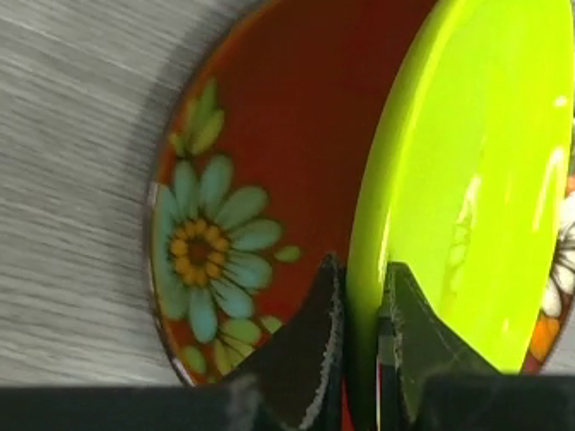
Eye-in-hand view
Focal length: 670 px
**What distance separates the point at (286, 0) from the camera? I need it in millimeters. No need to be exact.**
The picture puts the point at (286, 0) at a depth of 181 mm.

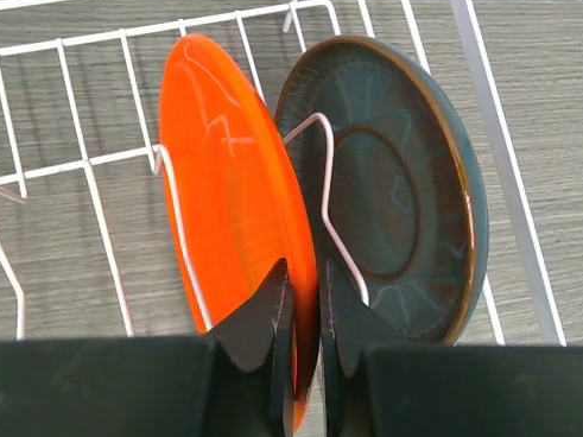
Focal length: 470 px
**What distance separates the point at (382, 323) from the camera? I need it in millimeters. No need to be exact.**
The picture puts the point at (382, 323) at a depth of 90 mm.

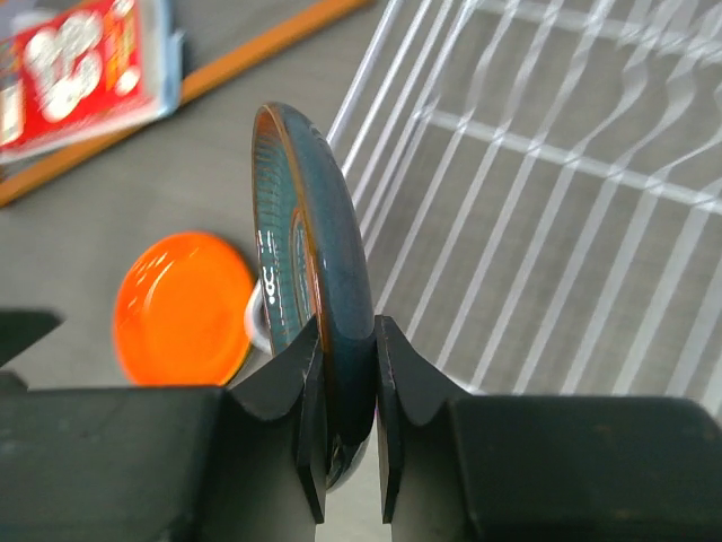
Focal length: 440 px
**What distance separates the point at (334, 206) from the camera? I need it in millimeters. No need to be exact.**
The picture puts the point at (334, 206) at a depth of 108 mm.

